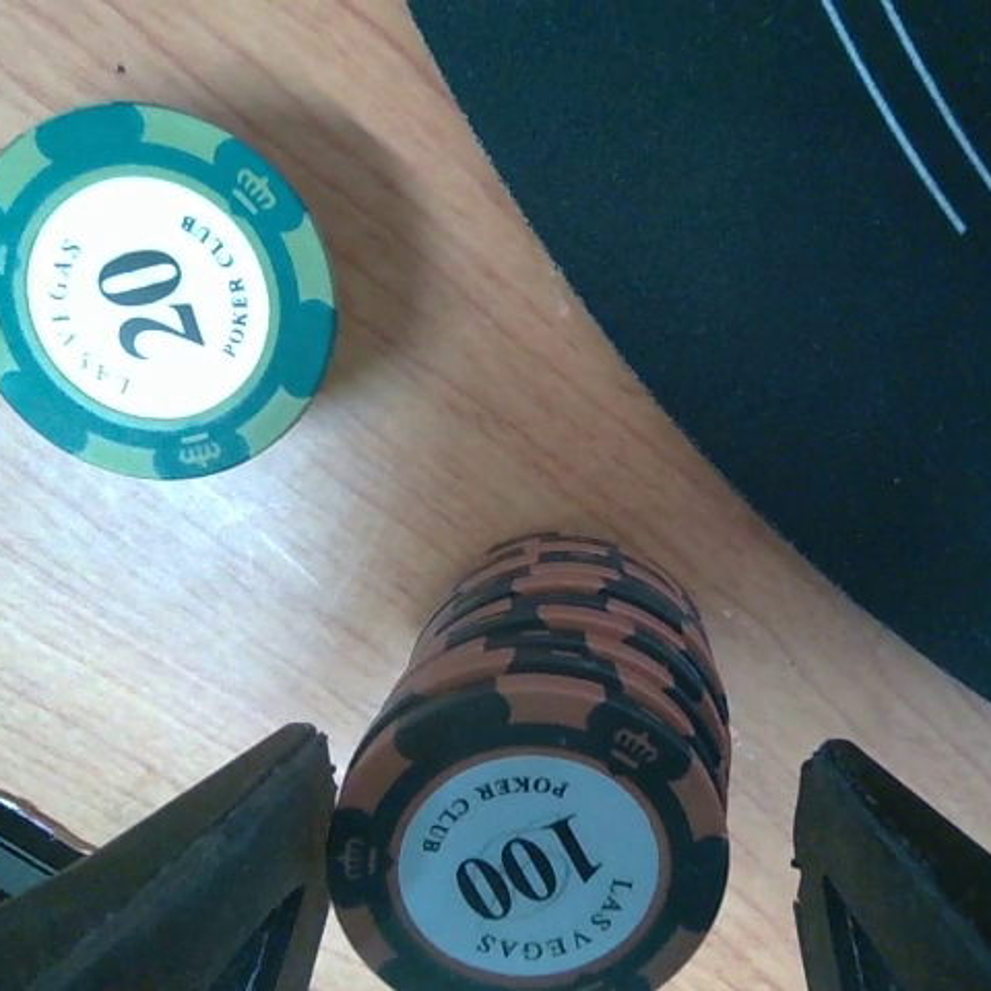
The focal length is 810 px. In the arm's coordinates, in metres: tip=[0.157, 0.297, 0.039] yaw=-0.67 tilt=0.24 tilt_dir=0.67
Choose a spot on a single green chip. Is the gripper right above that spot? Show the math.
Single green chip: at (147, 292)
Where the gripper would land: (575, 780)
Gap right in the picture: about -0.046 m
Gap up in the picture: about 0.057 m
Picture right, in the arm's axes = (cos(yaw), sin(yaw)) = (cos(-0.67), sin(-0.67)) = (0.784, -0.621)
Picture up, in the arm's axes = (-sin(yaw), cos(yaw)) = (0.621, 0.784)
Move = gap right * picture right + gap up * picture up = -0.046 * (0.784, -0.621) + 0.057 * (0.621, 0.784) = (-0.001, 0.073) m
Target = tip + move = (0.157, 0.297) + (-0.001, 0.073) = (0.156, 0.370) m
Length of the move = sqrt((-0.001)^2 + 0.073^2) = 0.073 m
Lined up (within 0.02 m)? 0.073 >= 0.02, so no
